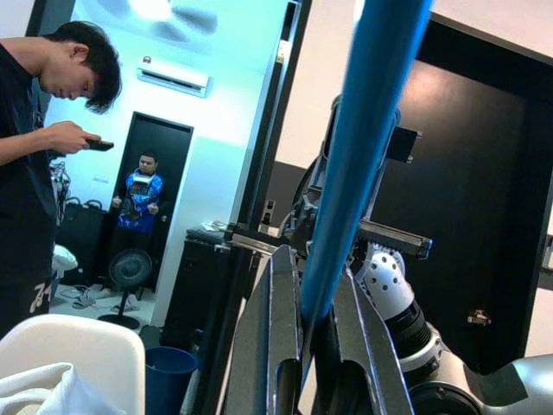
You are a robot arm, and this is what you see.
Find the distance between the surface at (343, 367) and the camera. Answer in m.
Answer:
I'd estimate 0.066 metres.
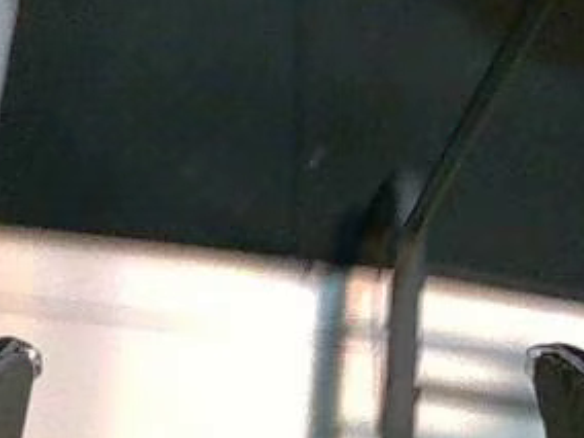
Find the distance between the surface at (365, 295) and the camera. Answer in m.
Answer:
I'd estimate 0.884 metres.
